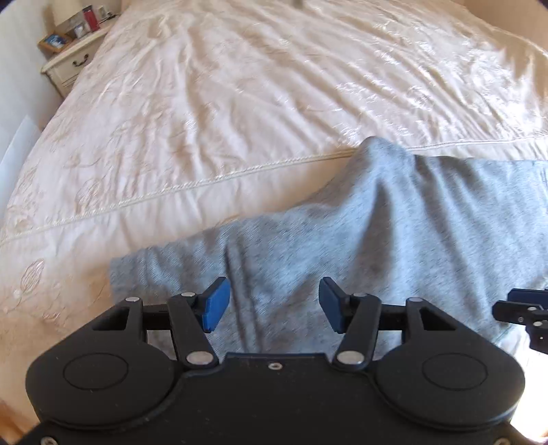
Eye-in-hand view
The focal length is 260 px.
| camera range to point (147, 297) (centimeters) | 17.4 |
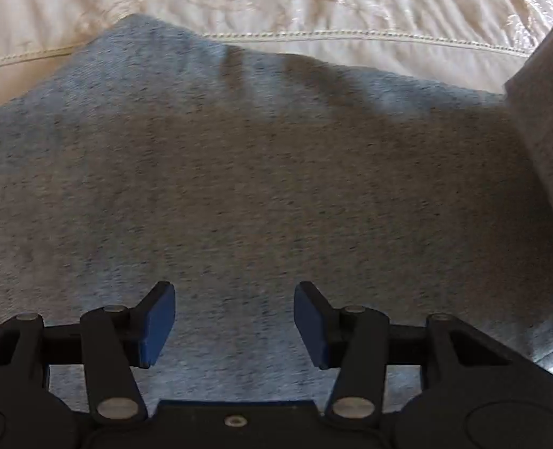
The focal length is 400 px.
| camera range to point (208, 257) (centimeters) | 19.1 |
